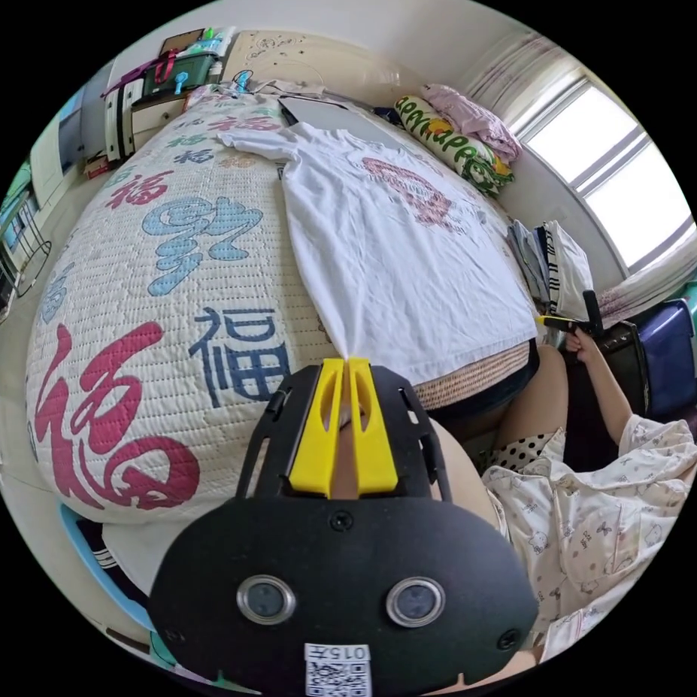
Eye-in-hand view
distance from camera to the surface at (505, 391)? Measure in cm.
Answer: ~36.6 centimetres
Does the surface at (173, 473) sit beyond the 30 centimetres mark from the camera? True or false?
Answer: False
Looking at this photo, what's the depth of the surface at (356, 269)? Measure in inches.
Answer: ~11.1 inches
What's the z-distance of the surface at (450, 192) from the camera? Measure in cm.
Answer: ~61.5 centimetres
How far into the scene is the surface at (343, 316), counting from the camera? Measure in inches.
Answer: ~9.6 inches
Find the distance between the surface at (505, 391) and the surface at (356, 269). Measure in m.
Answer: ~0.386 metres
